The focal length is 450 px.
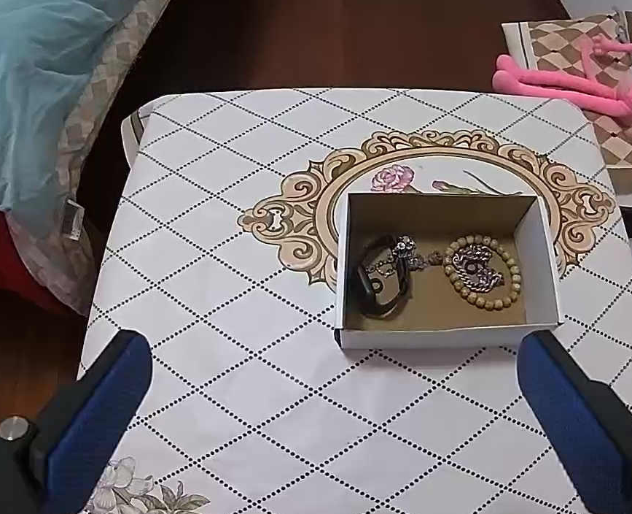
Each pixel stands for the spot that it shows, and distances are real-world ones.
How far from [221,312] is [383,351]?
0.503 ft

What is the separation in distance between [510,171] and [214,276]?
0.33m

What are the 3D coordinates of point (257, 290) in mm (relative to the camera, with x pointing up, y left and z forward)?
(-32, 55, 422)

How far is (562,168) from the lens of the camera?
0.45m

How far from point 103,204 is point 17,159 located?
247 millimetres

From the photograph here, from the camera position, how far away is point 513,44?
875 millimetres

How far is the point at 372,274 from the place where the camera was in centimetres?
41.8

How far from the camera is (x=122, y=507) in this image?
1.107ft

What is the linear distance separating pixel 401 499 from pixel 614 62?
3.180 feet

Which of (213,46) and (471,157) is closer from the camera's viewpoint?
(471,157)

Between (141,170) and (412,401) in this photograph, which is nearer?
(412,401)

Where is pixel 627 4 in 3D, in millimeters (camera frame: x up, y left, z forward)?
(607, -784, 783)

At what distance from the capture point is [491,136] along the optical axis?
47.7 centimetres

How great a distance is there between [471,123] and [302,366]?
0.33 meters

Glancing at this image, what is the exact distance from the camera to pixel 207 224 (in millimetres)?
455

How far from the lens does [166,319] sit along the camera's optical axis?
1.359 ft

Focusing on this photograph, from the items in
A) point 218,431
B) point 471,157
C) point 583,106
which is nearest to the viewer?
point 218,431

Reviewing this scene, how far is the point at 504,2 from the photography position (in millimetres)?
1262

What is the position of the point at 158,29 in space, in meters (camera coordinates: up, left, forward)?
(0.744, 0.538, 1.292)

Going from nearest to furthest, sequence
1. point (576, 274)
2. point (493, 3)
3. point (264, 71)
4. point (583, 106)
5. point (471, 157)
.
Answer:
1. point (576, 274)
2. point (471, 157)
3. point (583, 106)
4. point (264, 71)
5. point (493, 3)

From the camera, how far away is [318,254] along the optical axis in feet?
1.42

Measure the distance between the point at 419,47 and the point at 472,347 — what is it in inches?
41.66

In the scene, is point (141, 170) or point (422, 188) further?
point (141, 170)
